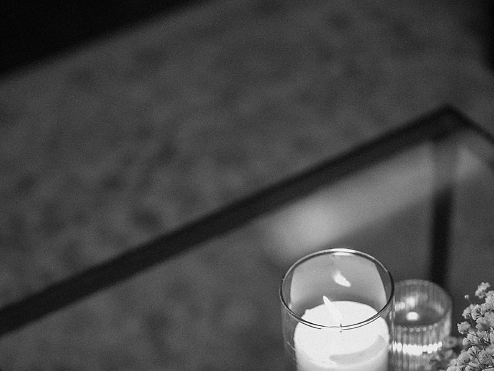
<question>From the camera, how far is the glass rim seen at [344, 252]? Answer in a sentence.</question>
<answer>The glass rim seen at [344, 252] appears at a camera distance of 4.6ft.</answer>
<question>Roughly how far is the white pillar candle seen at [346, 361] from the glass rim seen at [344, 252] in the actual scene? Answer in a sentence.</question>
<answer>As the crow flies, the white pillar candle seen at [346, 361] to the glass rim seen at [344, 252] is 0.3ft.</answer>
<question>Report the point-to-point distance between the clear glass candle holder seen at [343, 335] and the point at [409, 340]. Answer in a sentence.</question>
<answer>Between the clear glass candle holder seen at [343, 335] and the point at [409, 340], the distance is 0.3ft.</answer>
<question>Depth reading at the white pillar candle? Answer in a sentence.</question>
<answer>The white pillar candle is at a depth of 4.5ft.</answer>
